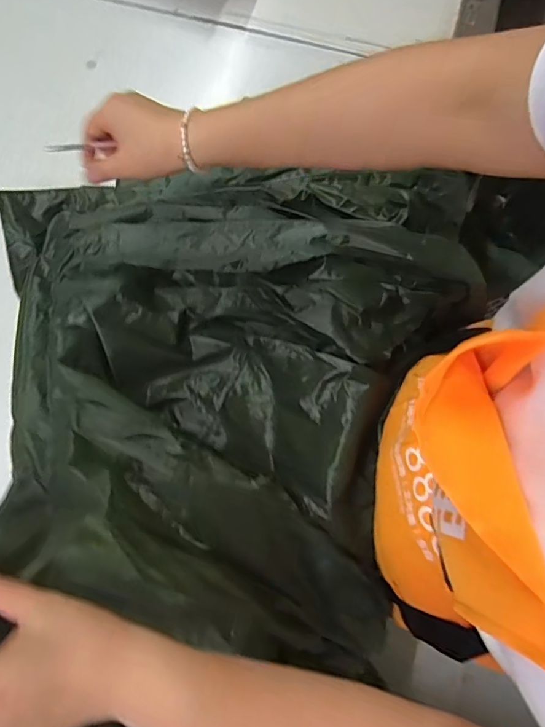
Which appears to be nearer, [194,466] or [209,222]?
[194,466]

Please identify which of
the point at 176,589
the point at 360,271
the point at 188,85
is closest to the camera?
the point at 176,589

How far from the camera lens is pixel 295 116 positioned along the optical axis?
32.5 cm

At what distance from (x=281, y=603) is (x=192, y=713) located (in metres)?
0.16

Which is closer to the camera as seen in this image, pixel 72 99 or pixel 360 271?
pixel 360 271

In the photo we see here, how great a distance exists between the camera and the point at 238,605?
39.2 centimetres

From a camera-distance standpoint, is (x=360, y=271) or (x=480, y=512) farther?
(x=360, y=271)

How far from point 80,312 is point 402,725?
1.425 feet

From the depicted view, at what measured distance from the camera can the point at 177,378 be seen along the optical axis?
1.709 ft

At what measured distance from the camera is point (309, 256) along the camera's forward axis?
481mm

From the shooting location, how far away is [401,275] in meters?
0.49

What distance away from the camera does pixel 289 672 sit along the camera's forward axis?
1.035 feet

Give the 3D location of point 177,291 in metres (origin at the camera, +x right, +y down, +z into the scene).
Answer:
(-0.114, -0.085, 0.533)

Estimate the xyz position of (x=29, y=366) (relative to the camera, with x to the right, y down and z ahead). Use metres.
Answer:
(-0.259, 0.003, 0.470)

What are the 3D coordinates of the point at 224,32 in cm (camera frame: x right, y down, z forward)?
(-6.9, -45.0, 60.9)

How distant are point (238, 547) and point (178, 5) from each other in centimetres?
69.2

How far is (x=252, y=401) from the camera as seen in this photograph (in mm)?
527

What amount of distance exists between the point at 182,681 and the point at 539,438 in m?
0.25

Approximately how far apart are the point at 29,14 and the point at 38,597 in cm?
74.7

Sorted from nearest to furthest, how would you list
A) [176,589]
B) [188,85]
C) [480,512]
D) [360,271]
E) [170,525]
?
[480,512] < [176,589] < [170,525] < [360,271] < [188,85]

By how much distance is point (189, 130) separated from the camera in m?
0.34

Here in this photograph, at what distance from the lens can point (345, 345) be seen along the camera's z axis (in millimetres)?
472

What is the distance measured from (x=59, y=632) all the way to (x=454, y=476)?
0.797 ft
